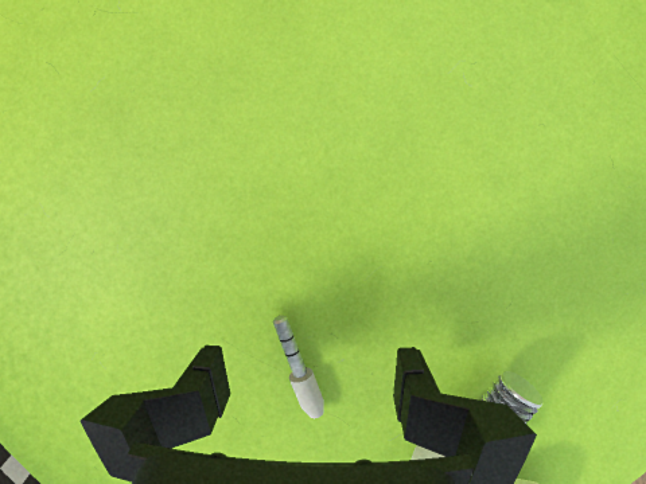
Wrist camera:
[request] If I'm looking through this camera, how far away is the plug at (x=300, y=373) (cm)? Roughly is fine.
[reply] Approx. 15 centimeters.
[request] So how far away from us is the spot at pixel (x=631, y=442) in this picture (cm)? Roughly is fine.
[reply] Approx. 18 centimeters.
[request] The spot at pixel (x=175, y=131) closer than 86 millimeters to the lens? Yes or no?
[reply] No.
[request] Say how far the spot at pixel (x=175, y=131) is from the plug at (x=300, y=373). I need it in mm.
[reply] Approx. 114 millimeters.
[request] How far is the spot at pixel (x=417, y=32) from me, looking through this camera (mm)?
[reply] Approx. 119 millimeters.
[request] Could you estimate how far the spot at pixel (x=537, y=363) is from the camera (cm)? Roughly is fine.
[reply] Approx. 16 centimeters.
